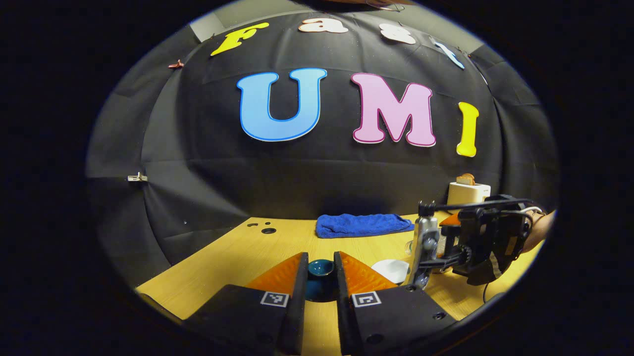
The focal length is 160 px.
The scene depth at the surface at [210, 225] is 61.7 centimeters.
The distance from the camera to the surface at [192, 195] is 56.2 centimeters.
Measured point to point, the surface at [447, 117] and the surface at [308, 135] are 61.0 centimeters apart.
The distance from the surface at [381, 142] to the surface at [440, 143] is 29.0 centimeters.
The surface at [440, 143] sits 51.6 centimeters from the camera.
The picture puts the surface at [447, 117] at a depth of 47.8 centimeters.
